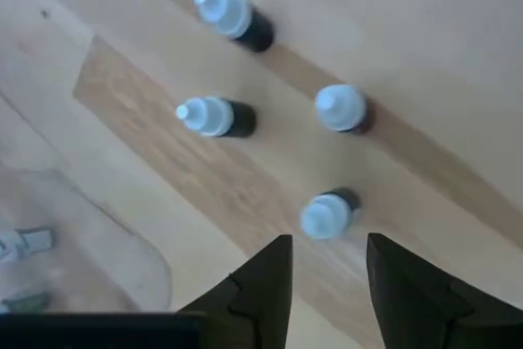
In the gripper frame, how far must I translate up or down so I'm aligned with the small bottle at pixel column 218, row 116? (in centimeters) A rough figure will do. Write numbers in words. up four centimetres
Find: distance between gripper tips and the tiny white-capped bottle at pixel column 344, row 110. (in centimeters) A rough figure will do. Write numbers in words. five centimetres
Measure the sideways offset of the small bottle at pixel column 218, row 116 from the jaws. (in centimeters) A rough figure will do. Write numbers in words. left five centimetres
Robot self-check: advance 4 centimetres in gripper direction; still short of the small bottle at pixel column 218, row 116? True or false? true
